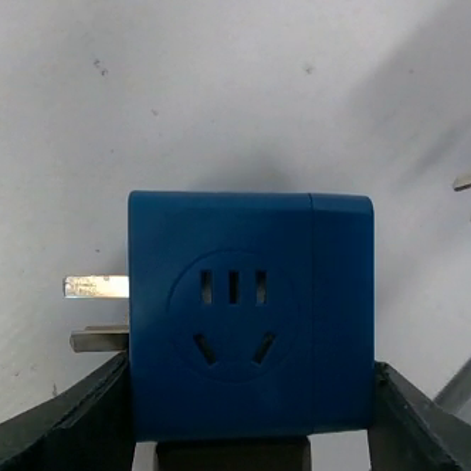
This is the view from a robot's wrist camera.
<question>For a 2.3 centimetres opening, is the blue cube socket adapter @ 253,285 narrow enough? (yes/no)</question>
<answer>No</answer>
<question>the depth at the blue cube socket adapter @ 253,285?</question>
<answer>Depth: 13.0 centimetres.</answer>
